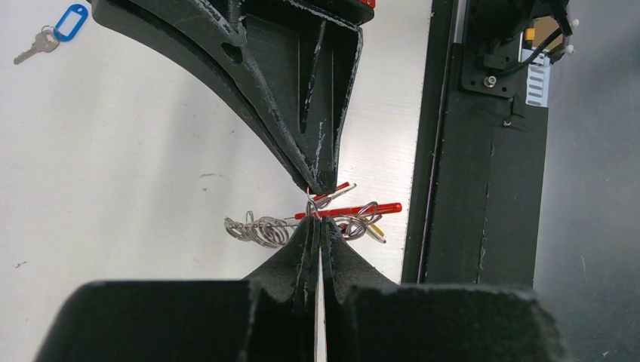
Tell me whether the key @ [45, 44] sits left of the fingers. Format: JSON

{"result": true}

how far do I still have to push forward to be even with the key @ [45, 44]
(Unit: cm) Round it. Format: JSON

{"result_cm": 28}

